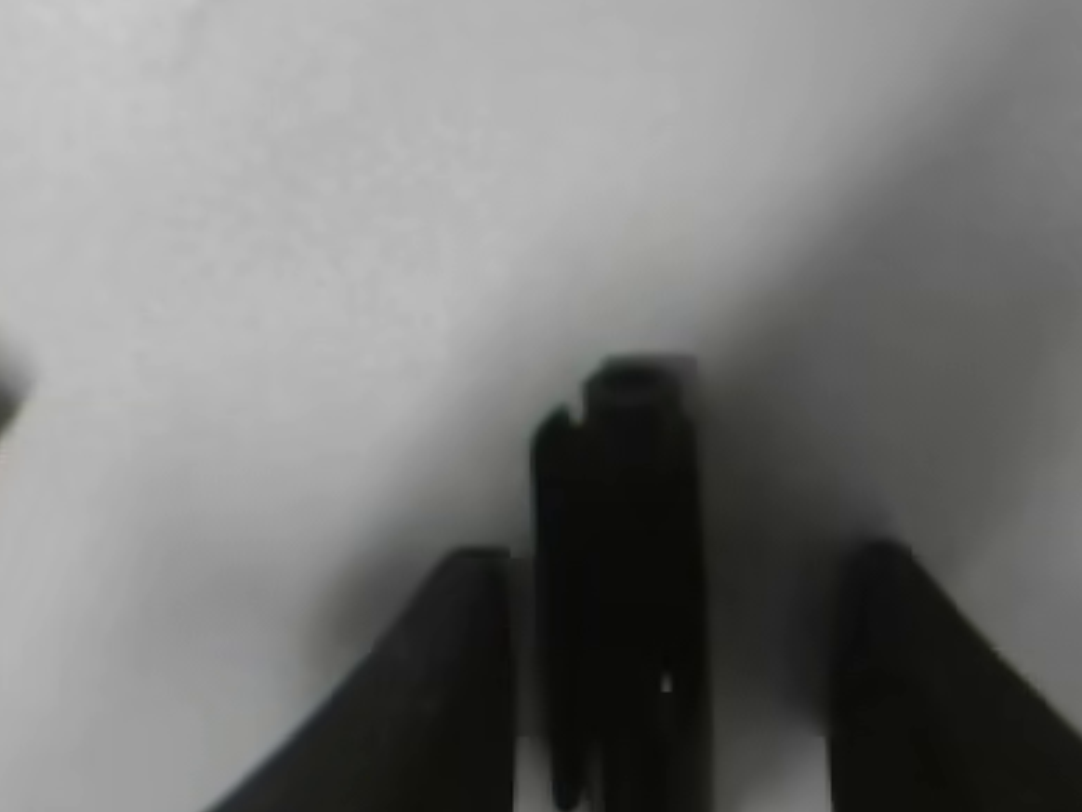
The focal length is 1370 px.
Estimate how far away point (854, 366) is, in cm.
10.7
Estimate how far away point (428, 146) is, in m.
0.099
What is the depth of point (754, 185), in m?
0.100
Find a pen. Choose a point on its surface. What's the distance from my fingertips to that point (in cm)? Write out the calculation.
Where the fingertips would meet: at (680, 661), depth ≈ 12.1 cm
Pen: at (617, 472), depth ≈ 10.4 cm
Ahead = object depth − fingertip depth = 10.4 − 12.1 = -1.7 cm
Right of the fingertips ≈ -0.5 cm
Down from the fingertips ≈ -1.8 cm
Straight-line distance = √(ahead² + right² + down²) = √((-1.7)² + (-0.5)² + (-1.8)²) = 2.5 cm
